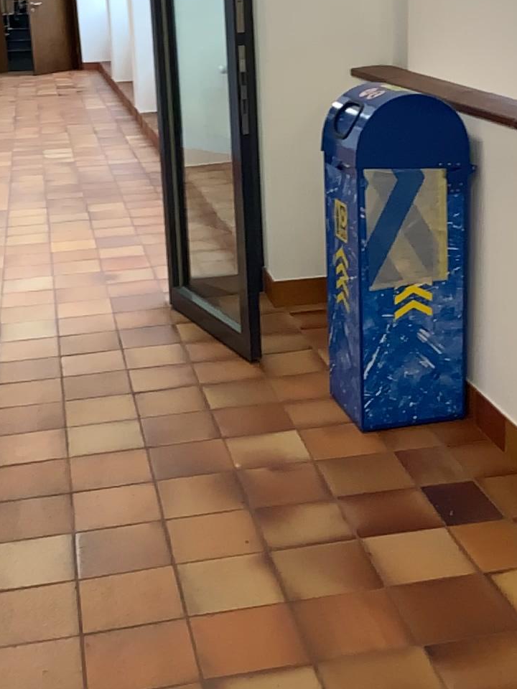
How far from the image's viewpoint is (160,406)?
404 centimetres

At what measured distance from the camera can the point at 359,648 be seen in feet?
8.57

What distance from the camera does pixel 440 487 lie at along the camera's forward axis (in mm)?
3344

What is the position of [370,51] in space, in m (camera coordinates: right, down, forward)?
(0.49, -1.28, 4.90)

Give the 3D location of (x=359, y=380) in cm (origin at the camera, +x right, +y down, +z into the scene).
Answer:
(32, 11, 368)

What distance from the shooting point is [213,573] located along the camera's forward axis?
2.95 m

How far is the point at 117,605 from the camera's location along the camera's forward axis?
2828 mm

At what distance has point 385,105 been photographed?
3.51 m

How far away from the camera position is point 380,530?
312 cm

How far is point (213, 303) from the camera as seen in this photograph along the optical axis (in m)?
4.94

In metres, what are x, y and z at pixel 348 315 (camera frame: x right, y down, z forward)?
(0.29, -0.09, 3.63)

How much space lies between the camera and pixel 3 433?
12.7 ft
